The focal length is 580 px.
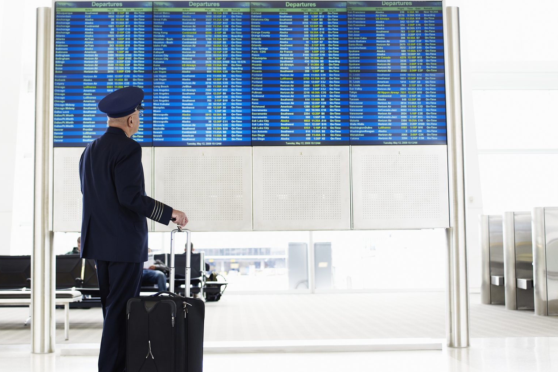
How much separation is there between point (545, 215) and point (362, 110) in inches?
162

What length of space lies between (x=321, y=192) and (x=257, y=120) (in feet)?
2.83

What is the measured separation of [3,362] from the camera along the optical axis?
4539 millimetres

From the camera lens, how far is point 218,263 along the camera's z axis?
12.7m

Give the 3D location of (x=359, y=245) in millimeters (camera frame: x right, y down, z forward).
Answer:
(1783, 1331, 12980)

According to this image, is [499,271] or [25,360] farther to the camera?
[499,271]

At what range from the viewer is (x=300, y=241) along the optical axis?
12.7m

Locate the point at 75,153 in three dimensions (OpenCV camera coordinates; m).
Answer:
(-1.79, -0.29, 5.06)

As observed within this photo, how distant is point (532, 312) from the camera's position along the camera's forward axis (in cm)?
840

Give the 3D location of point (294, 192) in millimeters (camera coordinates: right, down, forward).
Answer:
(140, 56, 5187)

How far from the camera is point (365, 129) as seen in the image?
5.30 m

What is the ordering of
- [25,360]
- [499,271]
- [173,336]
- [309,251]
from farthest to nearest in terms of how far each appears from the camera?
[309,251]
[499,271]
[25,360]
[173,336]

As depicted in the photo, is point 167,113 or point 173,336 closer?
point 173,336

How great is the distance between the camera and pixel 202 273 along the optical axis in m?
9.86

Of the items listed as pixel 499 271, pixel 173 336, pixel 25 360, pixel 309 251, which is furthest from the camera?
pixel 309 251

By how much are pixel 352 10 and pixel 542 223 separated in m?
4.46

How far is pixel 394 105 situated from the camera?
534cm

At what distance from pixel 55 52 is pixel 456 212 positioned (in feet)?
12.6

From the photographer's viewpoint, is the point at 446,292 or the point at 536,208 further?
the point at 536,208

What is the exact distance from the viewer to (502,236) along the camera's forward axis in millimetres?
9512

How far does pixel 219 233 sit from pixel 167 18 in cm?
795

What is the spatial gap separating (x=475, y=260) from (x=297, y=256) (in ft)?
12.7

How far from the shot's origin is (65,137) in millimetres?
5100
